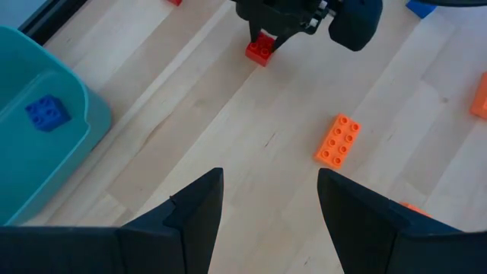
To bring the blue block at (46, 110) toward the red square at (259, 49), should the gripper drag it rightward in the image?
yes
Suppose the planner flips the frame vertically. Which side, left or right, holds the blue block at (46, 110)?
left
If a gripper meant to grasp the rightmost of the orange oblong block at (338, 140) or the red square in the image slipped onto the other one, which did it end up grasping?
the red square
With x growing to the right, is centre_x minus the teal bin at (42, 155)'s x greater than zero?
yes
